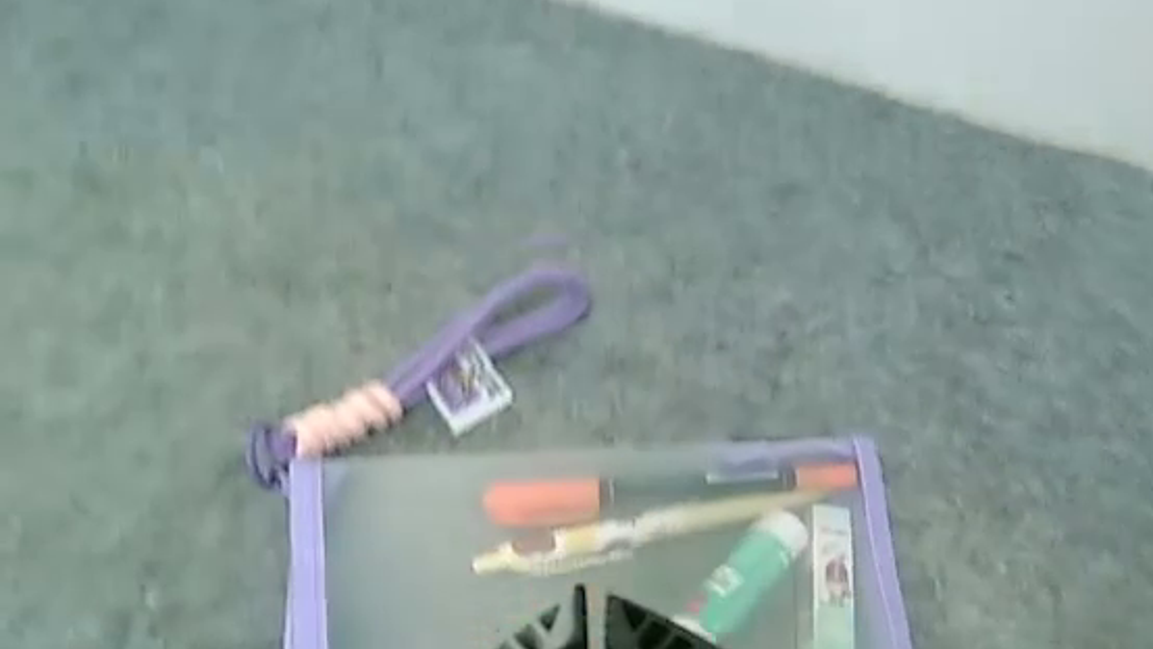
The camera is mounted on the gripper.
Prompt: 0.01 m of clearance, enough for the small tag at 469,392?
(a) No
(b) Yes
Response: a

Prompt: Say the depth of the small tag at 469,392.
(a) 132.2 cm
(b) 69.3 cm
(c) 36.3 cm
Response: c

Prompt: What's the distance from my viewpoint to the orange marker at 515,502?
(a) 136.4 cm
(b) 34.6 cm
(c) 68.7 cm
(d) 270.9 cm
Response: b

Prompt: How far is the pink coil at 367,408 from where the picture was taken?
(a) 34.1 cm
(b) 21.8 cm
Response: a

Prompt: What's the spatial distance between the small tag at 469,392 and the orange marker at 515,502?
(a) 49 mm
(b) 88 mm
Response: a

